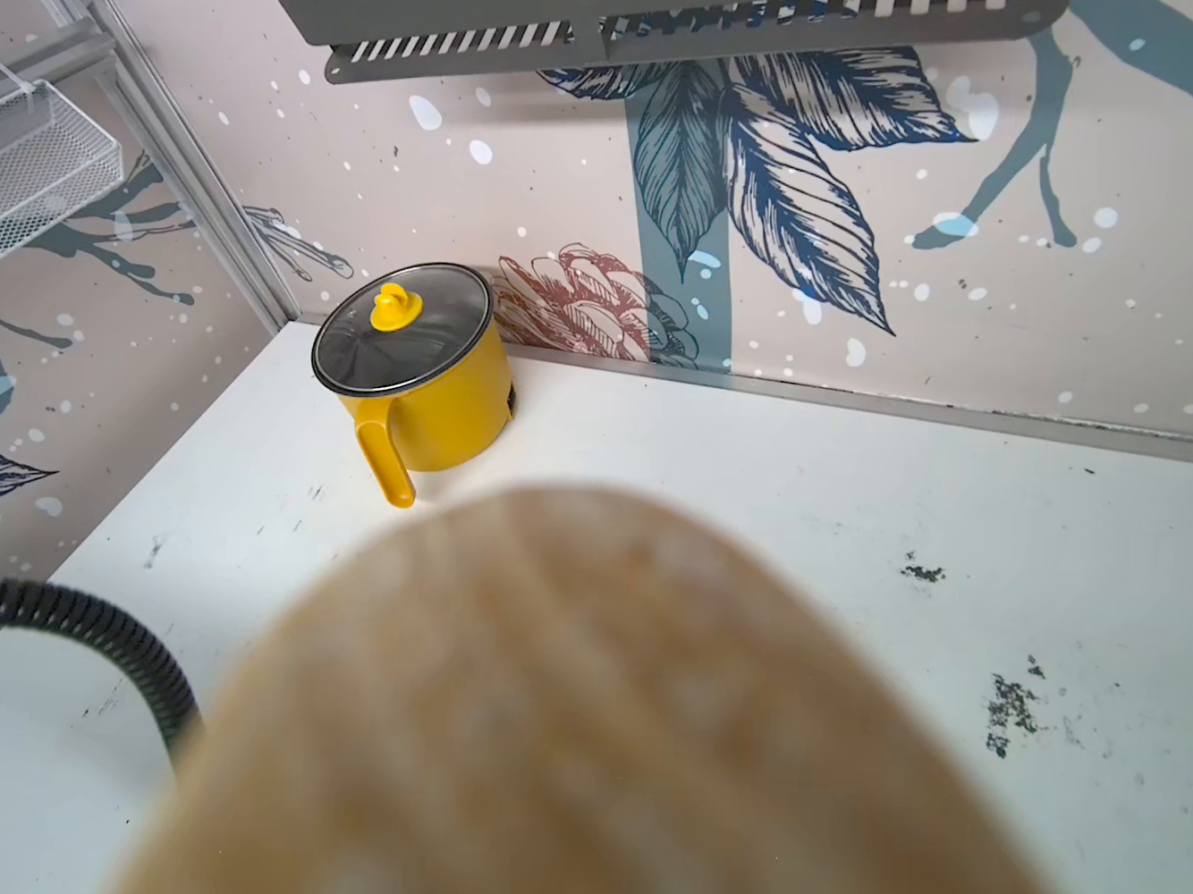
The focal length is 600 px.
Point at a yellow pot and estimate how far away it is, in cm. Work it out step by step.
Position in the image: (411, 360)
Edges: (353, 415), (497, 332)
Size in pixels = √((497 - 353)² + (415 - 332)²) = 166 px
Real size ≈ 14.0 cm
Depth = focal length × real size / size in pixels = 600 × 14.0 / 166 = 50.6 cm
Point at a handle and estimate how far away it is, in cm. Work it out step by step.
Position in the image: (376, 409)
Edges: (370, 398), (395, 506)
Size in pixels = √((395 - 370)² + (506 - 398)²) = 111 px
Real size ≈ 9.7 cm
Depth = focal length × real size / size in pixels = 600 × 9.7 / 111 = 52.4 cm
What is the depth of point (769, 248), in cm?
52.5
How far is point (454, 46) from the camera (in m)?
0.36
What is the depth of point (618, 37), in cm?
30.5
